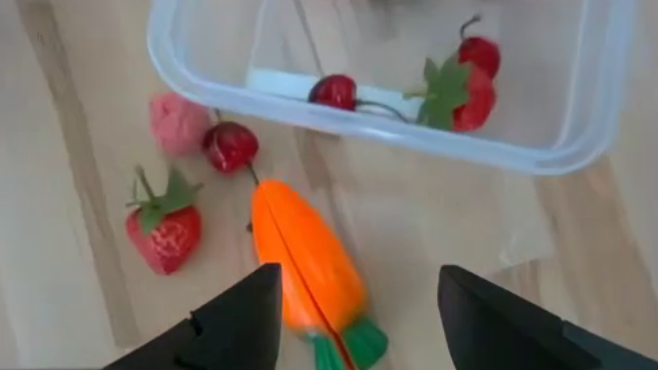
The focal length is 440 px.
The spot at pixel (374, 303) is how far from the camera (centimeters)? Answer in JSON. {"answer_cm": 22.3}
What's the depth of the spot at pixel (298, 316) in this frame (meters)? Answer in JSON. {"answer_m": 0.194}
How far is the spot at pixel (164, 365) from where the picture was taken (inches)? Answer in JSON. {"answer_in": 2.3}
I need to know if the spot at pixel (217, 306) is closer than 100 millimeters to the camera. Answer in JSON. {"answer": true}
